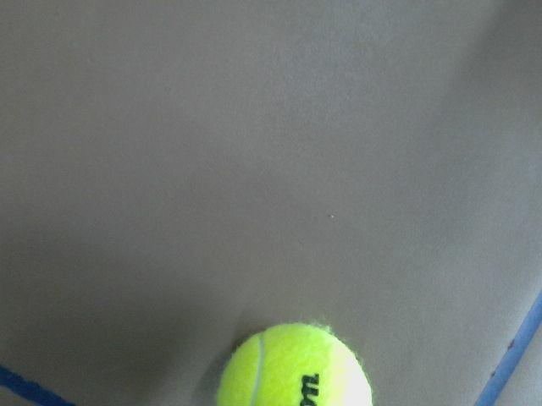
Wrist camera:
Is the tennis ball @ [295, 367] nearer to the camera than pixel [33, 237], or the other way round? the tennis ball @ [295, 367]
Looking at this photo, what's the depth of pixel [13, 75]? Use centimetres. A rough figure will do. 19 cm
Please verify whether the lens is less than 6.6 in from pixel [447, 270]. no
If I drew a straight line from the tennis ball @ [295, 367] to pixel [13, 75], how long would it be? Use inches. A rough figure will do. 8 in
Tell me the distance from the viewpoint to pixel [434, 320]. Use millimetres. 220 mm
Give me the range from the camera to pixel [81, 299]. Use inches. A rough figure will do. 8 in
